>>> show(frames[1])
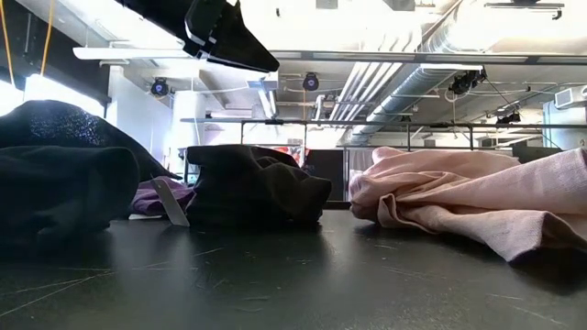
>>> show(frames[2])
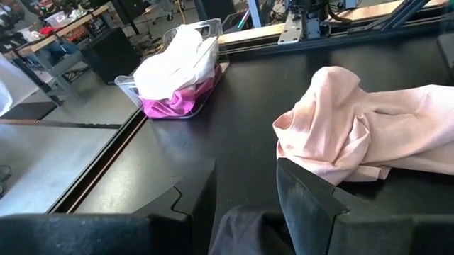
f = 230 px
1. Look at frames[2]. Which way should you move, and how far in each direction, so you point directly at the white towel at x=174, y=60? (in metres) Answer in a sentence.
Aiming the tool tip at the white towel at x=174, y=60 without moving forward requires 0.117 m left and 0.029 m up.
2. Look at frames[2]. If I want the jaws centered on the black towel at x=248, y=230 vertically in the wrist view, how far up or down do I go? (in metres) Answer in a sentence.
The gripper's vertical error to the black towel at x=248, y=230, expressed in its own frame, is 0.098 m down.
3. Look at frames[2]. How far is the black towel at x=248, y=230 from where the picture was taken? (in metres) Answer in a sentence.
From where the picture was taken, the black towel at x=248, y=230 is about 0.203 m away.
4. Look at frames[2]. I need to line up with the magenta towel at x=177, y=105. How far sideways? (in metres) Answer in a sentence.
Lining my fingers up with the magenta towel at x=177, y=105 takes a sideways move of 0.115 m left.
